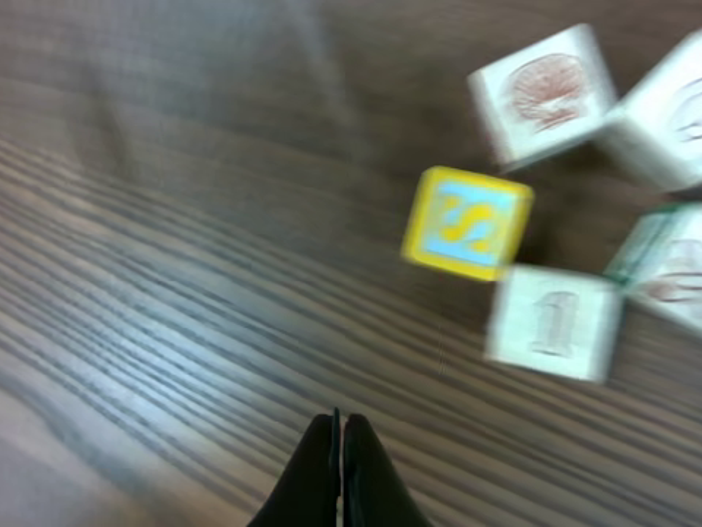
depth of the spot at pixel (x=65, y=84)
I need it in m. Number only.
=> 0.213
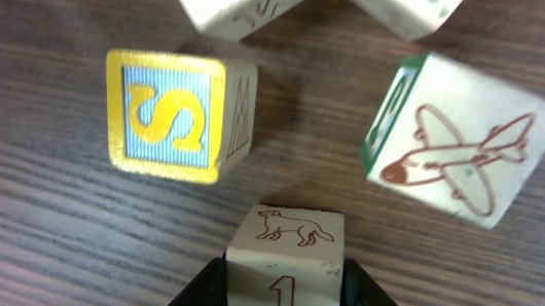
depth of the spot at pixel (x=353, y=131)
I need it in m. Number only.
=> 0.101
